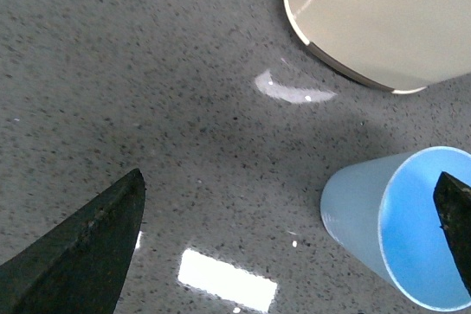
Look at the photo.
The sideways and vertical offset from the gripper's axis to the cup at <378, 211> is 0.049 m right and 0.052 m down.
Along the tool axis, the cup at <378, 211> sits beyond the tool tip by 0.041 m.
